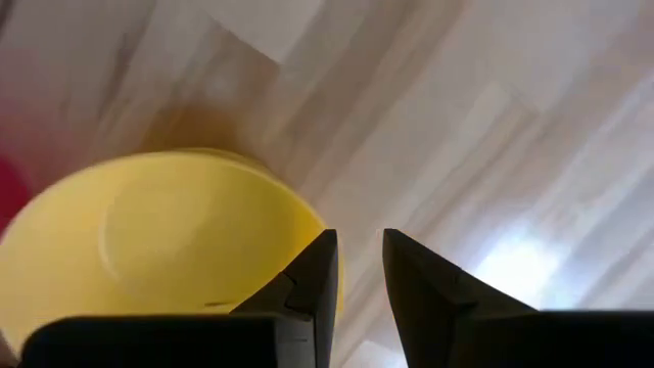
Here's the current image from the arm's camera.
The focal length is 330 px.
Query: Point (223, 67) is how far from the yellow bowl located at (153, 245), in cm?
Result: approx. 9.8 centimetres
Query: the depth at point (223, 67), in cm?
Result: approx. 14.0 centimetres
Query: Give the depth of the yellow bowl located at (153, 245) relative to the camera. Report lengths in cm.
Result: approx. 17.1 centimetres
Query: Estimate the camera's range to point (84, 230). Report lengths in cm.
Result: approx. 15.0 centimetres
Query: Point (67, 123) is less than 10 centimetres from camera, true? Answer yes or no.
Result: no
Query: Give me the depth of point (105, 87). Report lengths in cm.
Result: approx. 13.3 centimetres
